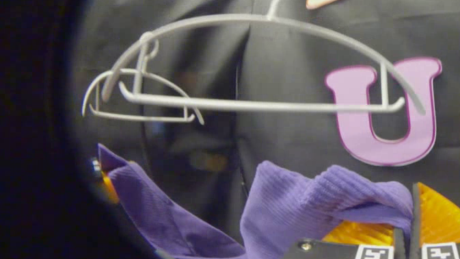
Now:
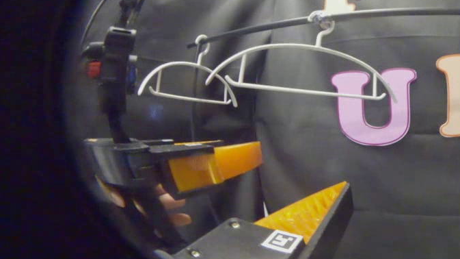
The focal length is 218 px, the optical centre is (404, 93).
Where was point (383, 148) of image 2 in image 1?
[402, 168]
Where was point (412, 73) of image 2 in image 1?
[436, 65]
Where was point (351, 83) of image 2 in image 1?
[352, 84]
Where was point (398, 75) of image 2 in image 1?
[417, 68]
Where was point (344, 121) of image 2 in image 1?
[346, 135]
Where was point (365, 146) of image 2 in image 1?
[377, 167]
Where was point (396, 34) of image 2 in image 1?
[408, 13]
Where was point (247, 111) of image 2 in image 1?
[225, 126]
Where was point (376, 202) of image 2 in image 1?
hidden
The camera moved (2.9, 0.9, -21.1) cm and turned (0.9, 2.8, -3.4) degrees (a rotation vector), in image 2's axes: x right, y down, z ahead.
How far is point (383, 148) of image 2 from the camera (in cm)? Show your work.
Same point in image 1: (402, 168)
Lens distortion: too large to triangulate
Estimated depth ~ 69.0 cm
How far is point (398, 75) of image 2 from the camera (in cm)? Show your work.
Same point in image 1: (417, 68)
Lens distortion: small
With the camera's turn undone = (417, 68) rotated by (-0.9, -2.8, 3.4) degrees = (408, 72)
Disparity in x = 408 - 398 = 10 px
Pixels from centre = 408 - 404 = 4 px
Depth = (focal length * move right - pixels from centre * move ahead) / disparity = (218 * 2.9 - 4 * (-21.1)) / 10 = (632.2 - (-84.4)) / 10 = 716.6 / 10 = 71.7 cm
